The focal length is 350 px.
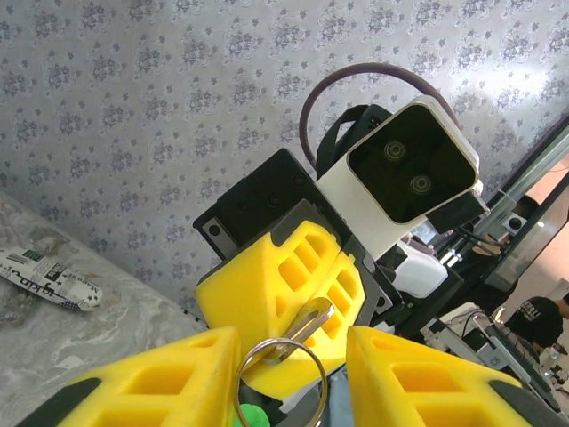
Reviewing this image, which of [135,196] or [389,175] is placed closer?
[389,175]

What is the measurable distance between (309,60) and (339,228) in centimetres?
57.5

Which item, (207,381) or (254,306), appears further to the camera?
(254,306)

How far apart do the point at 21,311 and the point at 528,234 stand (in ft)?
2.618

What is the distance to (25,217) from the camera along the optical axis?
0.633m

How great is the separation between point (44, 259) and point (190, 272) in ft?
0.986

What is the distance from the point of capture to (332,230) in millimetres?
156

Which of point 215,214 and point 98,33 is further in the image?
point 98,33

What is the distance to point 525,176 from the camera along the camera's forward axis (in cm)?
70.8

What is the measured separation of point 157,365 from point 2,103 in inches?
32.53

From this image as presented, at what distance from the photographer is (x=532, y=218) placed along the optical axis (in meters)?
0.573

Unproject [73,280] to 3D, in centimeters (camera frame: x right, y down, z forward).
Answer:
(-33.9, 10.5, 54.3)

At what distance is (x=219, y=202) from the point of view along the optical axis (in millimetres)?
177

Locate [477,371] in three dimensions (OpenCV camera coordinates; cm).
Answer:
(3.6, 3.0, 6.6)

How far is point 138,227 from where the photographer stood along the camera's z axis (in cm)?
74.8

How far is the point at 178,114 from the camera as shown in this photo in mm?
679

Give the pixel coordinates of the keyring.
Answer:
(278,344)

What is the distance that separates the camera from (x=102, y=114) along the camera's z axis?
0.675 m
